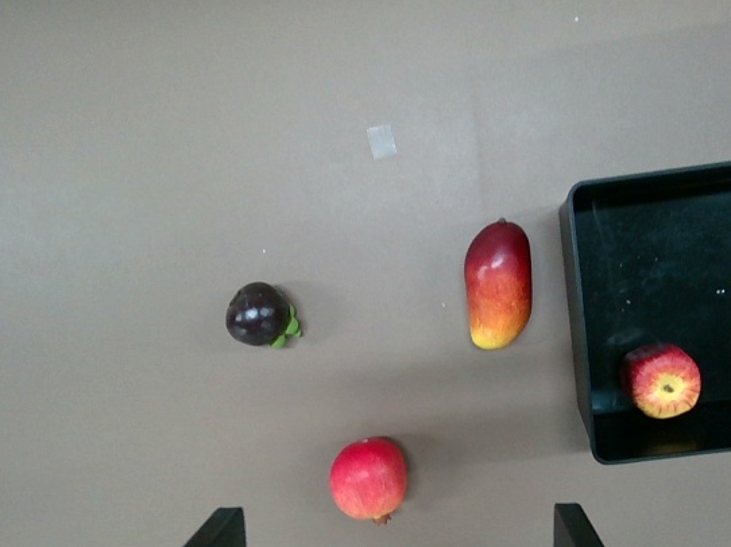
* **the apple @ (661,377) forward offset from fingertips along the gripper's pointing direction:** 30 centimeters
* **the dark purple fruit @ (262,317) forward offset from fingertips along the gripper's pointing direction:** 33 centimeters
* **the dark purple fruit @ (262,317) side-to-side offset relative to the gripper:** 15 centimeters left
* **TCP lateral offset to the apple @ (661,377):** 21 centimeters right
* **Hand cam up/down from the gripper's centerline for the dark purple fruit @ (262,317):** up
